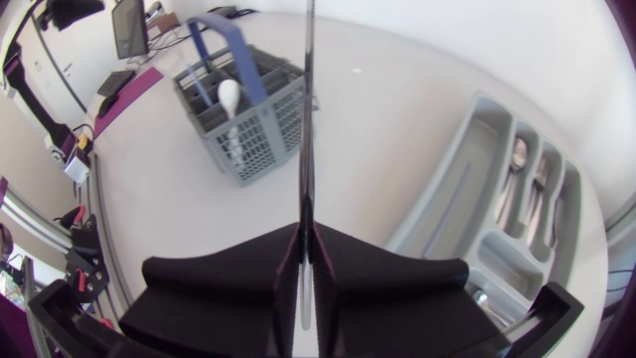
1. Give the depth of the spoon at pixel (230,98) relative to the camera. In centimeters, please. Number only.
27.0
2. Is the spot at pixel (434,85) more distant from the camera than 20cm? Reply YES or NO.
YES
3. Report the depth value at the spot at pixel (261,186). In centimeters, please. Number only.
32.0
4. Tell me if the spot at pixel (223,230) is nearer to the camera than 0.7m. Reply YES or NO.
YES
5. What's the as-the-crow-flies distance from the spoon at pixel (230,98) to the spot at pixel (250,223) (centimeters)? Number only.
16.5
